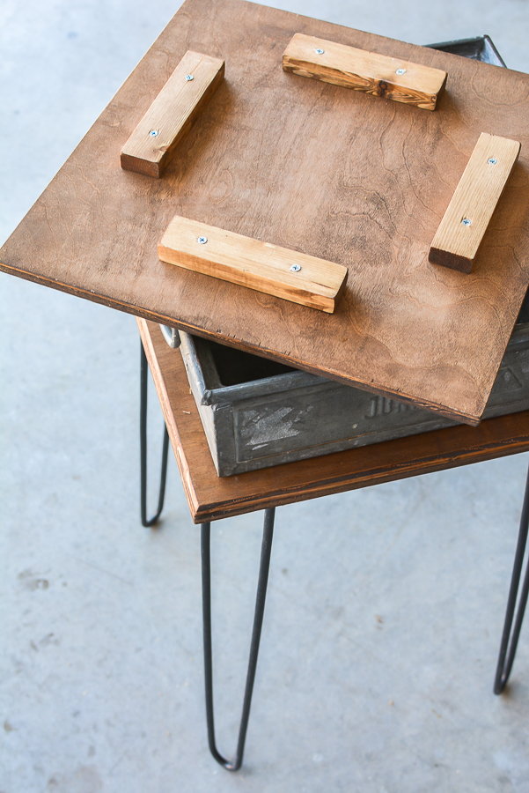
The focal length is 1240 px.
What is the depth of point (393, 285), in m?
1.14
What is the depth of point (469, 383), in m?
1.08
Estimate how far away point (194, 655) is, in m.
1.72
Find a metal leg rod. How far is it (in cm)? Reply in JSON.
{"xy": [253, 642], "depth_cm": 142.4}
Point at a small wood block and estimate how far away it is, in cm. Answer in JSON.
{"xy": [253, 263], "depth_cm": 111.9}
